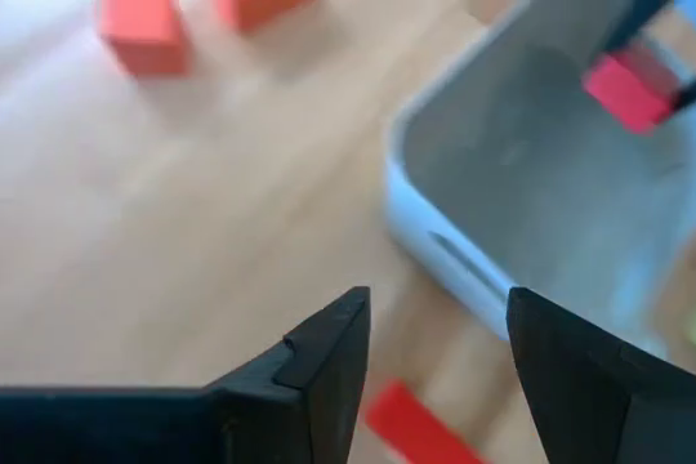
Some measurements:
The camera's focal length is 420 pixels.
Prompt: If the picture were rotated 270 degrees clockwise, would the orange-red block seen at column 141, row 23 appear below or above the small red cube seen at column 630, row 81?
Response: Below

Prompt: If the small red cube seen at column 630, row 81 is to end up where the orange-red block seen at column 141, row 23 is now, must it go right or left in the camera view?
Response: Left

